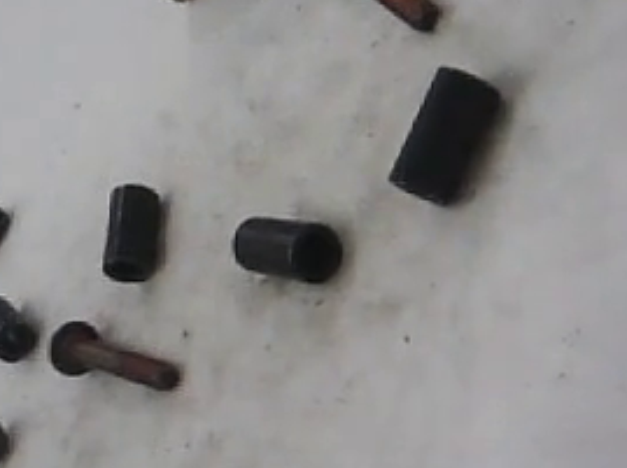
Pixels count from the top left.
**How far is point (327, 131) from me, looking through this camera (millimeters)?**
Approximately 355 mm.

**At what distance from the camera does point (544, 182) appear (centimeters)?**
It's about 27.5 cm away.

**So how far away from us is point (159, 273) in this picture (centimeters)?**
The camera is 40.3 cm from point (159, 273).

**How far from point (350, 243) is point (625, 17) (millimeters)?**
They're about 99 mm apart.

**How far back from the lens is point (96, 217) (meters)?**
Depth: 0.459 m.

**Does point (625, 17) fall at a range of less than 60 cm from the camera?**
yes

